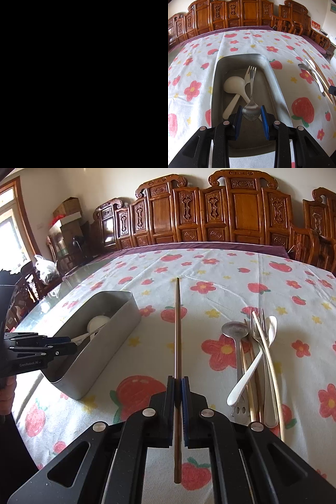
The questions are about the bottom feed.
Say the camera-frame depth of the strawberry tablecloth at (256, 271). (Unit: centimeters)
About 36.2 centimeters from the camera.

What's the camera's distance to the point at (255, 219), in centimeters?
Maybe 77.6 centimeters.

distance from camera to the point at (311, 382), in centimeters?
Approximately 14.0 centimeters.

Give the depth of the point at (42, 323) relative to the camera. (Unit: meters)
0.459 meters from the camera.

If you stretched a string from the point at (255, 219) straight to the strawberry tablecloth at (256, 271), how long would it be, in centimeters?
Around 86.4 centimeters.

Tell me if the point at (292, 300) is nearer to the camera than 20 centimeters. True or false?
False.

